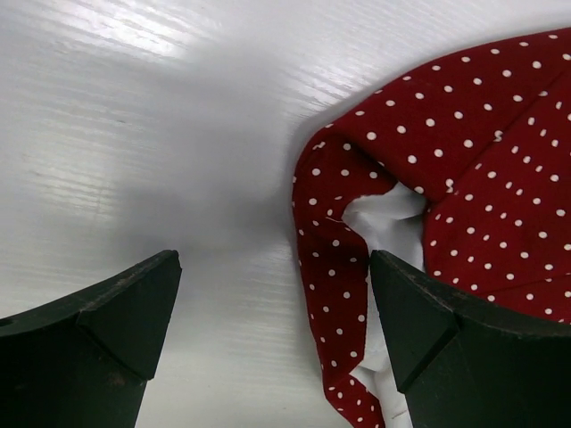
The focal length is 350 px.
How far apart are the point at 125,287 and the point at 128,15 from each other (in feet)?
0.31

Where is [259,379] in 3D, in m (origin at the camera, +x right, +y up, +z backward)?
(-0.016, -0.089, -0.193)

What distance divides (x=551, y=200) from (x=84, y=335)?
0.20m

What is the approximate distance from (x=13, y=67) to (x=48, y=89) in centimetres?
1.1

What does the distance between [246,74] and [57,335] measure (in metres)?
0.11

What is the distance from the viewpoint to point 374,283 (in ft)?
0.48

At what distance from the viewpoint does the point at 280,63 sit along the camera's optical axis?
0.450ft

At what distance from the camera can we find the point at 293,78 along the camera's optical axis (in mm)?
140

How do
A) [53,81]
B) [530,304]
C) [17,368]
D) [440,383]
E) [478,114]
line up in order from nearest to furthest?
1. [17,368]
2. [440,383]
3. [53,81]
4. [478,114]
5. [530,304]

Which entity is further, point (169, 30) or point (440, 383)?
point (169, 30)

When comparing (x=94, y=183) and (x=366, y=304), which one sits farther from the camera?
(x=366, y=304)

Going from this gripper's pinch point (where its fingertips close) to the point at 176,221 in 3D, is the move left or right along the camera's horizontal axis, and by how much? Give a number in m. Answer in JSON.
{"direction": "left", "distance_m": 0.042}

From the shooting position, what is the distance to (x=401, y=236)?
16.0cm

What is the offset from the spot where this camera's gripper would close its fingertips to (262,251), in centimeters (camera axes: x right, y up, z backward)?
(-0.6, 0.1, -1.6)

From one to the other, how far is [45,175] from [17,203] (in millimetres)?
16

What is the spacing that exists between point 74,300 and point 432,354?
94 mm

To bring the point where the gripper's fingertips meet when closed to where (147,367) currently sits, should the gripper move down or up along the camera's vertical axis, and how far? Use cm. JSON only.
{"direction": "down", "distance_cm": 3.4}

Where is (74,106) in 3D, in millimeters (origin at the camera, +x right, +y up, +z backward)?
(-78, 41, -126)

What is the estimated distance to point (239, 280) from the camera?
0.17 m

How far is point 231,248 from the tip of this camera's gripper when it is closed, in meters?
0.02

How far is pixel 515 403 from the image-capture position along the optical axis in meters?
0.06

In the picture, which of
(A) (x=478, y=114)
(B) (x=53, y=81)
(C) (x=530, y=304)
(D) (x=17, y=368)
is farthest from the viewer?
(C) (x=530, y=304)

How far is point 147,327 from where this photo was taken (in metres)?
0.12

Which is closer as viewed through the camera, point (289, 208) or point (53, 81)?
point (53, 81)

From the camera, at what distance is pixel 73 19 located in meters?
0.12

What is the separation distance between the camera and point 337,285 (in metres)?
0.16

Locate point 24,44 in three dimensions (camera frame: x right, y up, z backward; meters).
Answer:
(-0.089, 0.059, -0.117)
